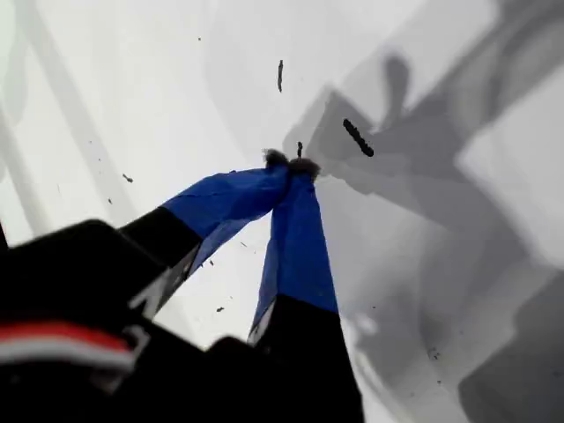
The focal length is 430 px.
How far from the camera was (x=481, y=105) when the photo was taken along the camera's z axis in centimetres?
13.2

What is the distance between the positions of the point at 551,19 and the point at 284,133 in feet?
0.332

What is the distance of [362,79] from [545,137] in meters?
0.061

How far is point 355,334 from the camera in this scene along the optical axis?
19.1 cm

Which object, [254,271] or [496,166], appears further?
[254,271]

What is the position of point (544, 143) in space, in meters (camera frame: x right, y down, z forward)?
(0.075, -0.019, 0.124)

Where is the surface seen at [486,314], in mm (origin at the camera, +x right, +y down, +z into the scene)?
(71, 35, 149)

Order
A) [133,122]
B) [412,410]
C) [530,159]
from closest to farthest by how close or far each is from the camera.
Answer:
1. [530,159]
2. [412,410]
3. [133,122]

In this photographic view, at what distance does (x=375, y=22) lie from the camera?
0.479ft

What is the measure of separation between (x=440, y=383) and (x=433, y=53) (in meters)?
0.122

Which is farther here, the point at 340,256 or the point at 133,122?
the point at 133,122

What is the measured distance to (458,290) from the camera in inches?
6.03

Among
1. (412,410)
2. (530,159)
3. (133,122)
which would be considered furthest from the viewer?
(133,122)

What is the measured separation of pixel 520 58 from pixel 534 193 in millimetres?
39

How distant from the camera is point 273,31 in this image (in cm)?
17.6

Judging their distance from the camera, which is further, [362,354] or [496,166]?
[362,354]

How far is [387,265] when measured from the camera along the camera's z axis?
0.558ft

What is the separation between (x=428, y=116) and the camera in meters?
0.143

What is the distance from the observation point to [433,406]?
17.3 centimetres

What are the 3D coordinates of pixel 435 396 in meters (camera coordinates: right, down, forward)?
(0.062, 0.073, 0.172)

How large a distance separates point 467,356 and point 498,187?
6.5 centimetres

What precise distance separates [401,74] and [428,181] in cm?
3.7

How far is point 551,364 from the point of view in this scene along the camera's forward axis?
13.9cm
